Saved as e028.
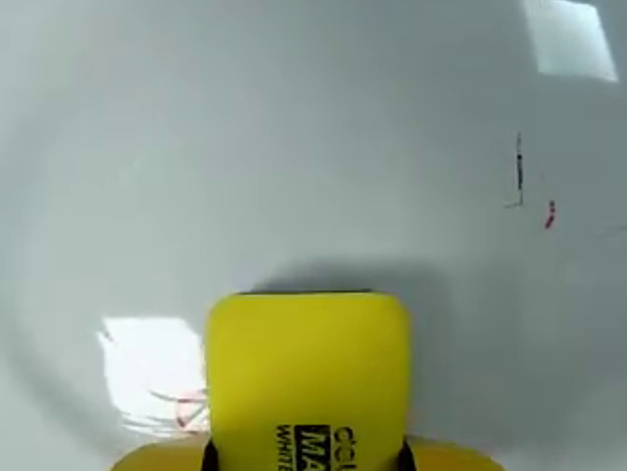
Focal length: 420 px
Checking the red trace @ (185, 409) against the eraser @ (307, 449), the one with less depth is the eraser.
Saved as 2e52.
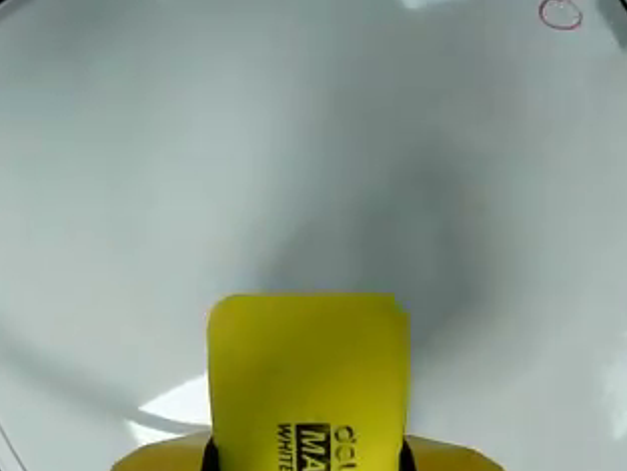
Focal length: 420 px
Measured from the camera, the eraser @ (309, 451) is 3.5 inches away.
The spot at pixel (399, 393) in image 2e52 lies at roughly 3.6 inches from the camera.
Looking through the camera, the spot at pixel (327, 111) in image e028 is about 5.1 inches away.
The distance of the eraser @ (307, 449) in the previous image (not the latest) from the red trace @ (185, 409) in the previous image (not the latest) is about 2.2 inches.
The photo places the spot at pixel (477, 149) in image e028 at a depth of 4.9 inches.
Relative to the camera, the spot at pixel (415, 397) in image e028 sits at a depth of 4.7 inches.
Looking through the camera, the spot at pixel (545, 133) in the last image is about 7.1 inches away.
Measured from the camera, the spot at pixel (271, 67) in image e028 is 5.3 inches away.
